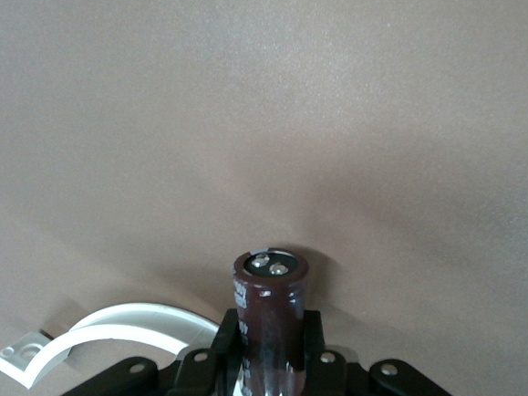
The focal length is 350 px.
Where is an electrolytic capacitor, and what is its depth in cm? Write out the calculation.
Pixel: (269, 328)
Edges: (240, 329), (303, 329)
Span in the image = 303 - 240 = 63 px
Actual span ≈ 2.4 cm
Depth = focal length * actual span / span in the image = 350 * 2.4 / 63 = 13.3 cm
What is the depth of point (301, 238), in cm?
16.2
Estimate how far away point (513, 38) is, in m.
0.13
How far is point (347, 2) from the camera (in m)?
0.14
